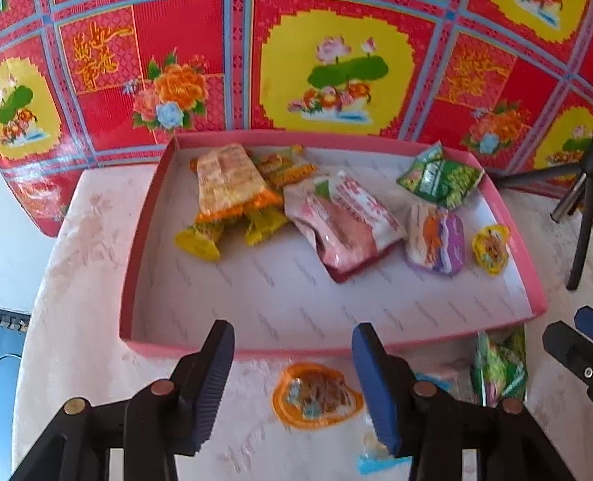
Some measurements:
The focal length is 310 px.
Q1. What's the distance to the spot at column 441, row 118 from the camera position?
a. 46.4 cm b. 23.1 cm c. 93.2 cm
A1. b

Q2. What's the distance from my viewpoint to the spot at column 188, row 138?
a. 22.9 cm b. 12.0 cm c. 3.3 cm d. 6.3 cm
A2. a

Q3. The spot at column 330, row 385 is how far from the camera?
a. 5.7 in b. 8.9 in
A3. a

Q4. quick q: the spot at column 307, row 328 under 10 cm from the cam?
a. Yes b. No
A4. b

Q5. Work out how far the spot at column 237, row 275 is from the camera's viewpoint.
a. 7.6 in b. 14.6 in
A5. a

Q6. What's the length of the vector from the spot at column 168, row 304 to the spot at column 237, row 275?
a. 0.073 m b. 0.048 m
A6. b

